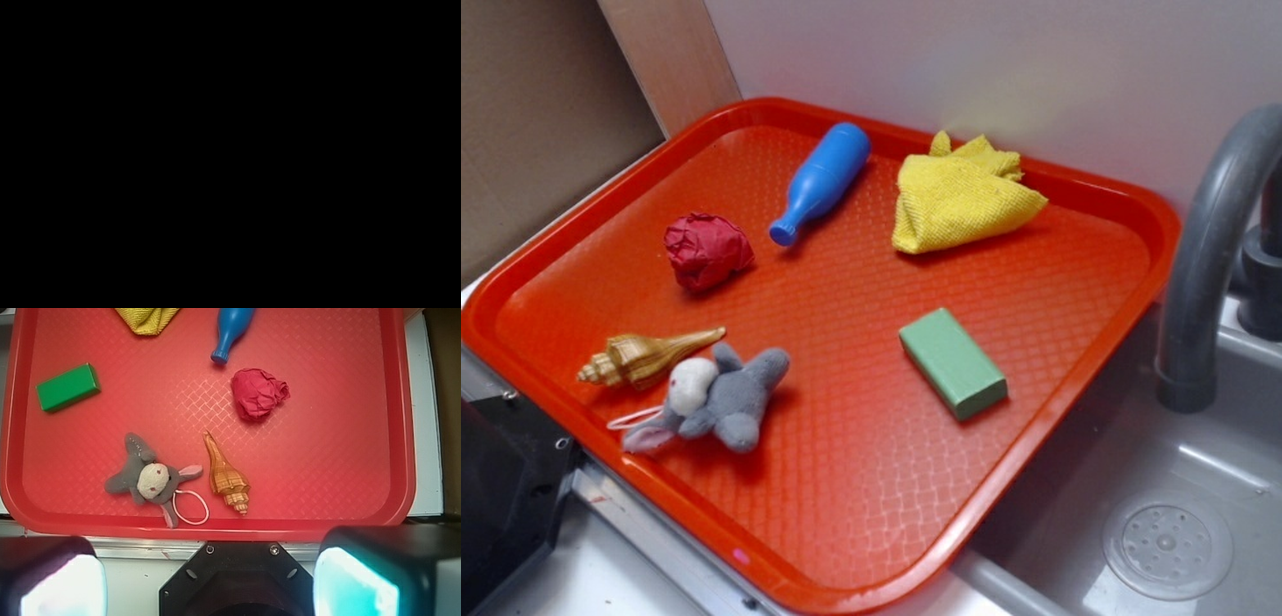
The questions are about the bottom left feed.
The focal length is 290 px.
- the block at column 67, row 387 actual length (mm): 67
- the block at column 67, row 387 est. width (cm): 3.2
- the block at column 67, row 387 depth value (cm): 29.8
